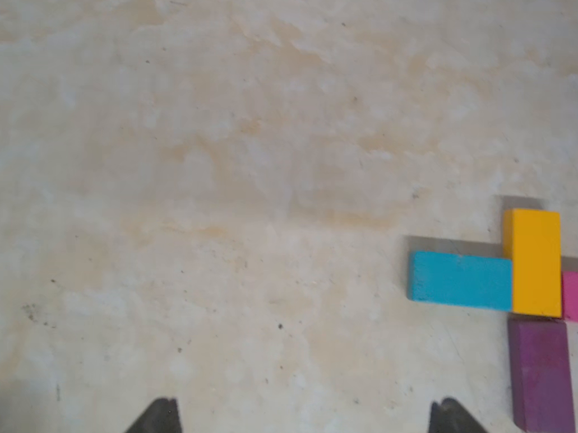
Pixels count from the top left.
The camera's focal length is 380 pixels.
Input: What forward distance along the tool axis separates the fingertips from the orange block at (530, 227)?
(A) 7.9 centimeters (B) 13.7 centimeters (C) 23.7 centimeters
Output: B
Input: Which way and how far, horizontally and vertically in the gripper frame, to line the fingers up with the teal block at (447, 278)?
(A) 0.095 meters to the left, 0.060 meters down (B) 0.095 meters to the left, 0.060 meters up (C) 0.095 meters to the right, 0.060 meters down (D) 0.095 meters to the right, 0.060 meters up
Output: C
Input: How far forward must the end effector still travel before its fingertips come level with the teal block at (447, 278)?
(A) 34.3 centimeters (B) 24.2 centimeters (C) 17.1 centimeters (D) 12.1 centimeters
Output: D
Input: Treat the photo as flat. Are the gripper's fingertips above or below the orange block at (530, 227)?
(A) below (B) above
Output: A
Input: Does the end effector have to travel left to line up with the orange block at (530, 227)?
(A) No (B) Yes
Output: A
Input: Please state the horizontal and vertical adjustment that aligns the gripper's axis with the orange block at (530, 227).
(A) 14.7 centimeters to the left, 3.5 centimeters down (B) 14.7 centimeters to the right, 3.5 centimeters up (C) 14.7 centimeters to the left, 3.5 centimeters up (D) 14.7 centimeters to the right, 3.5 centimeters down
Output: D
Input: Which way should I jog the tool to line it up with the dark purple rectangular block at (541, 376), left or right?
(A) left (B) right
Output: B
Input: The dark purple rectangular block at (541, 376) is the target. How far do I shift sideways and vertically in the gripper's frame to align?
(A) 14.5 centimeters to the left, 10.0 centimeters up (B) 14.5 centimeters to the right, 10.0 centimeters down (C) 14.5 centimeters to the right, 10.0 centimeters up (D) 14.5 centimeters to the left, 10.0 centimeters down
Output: B
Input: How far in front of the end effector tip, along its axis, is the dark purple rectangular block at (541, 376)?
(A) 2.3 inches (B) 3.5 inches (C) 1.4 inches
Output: B
